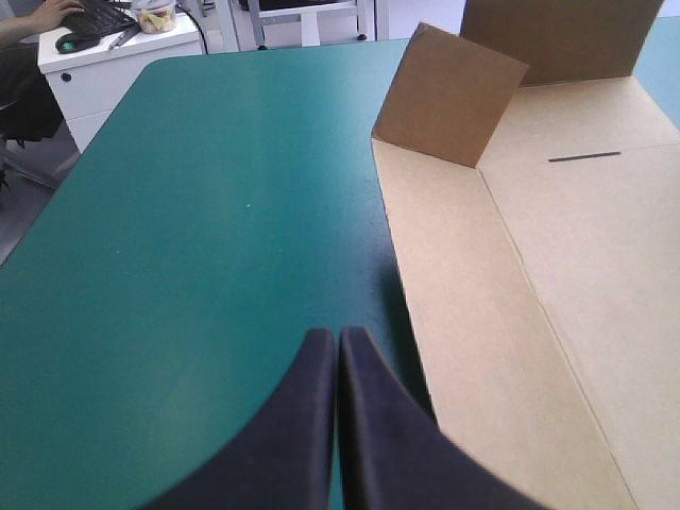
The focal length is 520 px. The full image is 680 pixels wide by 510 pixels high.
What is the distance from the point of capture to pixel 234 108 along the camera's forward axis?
1.913 feet

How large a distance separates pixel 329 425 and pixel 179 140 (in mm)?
490

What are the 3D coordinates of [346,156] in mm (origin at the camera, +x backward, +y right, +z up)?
(-486, 10, 67)

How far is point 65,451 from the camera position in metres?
0.281

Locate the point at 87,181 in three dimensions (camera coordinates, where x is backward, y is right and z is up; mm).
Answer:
(-486, -228, 44)

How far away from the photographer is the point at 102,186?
477mm

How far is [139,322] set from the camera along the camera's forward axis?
34.7 centimetres

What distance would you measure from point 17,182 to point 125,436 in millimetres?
1968

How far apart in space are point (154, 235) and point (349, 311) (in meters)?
0.179

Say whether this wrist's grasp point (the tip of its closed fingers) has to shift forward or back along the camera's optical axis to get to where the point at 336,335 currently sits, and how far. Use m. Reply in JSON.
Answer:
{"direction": "forward", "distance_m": 0.192}

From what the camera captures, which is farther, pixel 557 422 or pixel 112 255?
pixel 112 255

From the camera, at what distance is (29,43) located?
4.954 ft

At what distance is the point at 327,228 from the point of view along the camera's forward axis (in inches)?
15.84

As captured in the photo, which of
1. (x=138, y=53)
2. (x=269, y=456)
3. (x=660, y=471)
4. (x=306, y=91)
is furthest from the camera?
(x=138, y=53)

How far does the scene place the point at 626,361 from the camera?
0.283 meters

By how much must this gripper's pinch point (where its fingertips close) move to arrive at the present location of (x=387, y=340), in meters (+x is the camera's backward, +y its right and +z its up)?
(-0.202, 0.030, -0.037)

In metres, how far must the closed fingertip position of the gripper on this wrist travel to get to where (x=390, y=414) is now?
0.040

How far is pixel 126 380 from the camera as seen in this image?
1.024ft

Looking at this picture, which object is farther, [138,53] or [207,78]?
[138,53]

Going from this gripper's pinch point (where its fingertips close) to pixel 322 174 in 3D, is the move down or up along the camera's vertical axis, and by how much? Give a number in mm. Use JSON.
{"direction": "up", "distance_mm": 80}

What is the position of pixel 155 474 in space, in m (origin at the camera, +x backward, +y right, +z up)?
(-0.267, -0.091, -0.124)

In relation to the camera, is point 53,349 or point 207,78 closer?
point 53,349

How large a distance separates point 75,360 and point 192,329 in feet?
0.234

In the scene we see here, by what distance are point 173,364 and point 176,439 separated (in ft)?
0.163

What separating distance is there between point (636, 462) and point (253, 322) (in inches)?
8.59

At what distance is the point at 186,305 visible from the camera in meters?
0.355

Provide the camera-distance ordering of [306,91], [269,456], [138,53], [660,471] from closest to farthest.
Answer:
[269,456] → [660,471] → [306,91] → [138,53]
